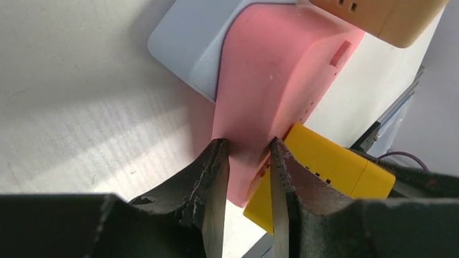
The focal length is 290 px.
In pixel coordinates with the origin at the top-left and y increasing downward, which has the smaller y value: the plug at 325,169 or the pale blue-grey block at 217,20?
The pale blue-grey block
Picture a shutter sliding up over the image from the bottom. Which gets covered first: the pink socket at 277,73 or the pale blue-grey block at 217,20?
The pink socket
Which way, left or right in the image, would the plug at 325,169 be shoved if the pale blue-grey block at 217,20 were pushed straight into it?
Right
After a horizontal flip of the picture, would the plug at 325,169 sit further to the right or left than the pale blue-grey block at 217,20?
Left
